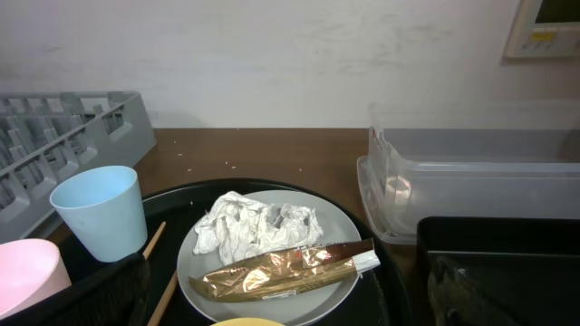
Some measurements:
> If rows were numbered upward starting from the bottom edge, which of the brown wrapper or the cup would be in a higher-numbered row?
the cup
> Quick one: tapping the brown wrapper to move it farther from the cup. left or right side, as seen in the image?
left
> If a cloth were dragged sideways across the view toward the left, which would be the final one it met, the brown wrapper or the cup?
the cup
